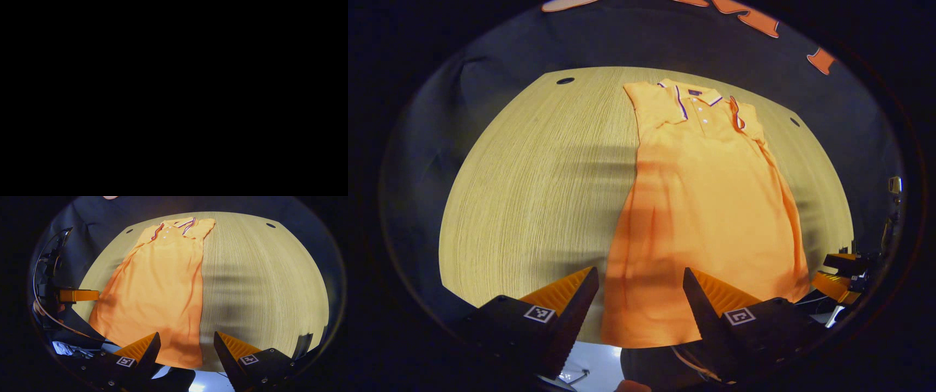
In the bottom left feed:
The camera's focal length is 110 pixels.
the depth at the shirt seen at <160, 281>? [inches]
10 in.
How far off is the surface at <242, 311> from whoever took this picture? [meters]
0.16 m.
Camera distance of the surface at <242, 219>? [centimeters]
30 cm.
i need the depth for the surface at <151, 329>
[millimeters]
196 mm.
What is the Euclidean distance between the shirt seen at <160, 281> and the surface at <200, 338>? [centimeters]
16 cm.
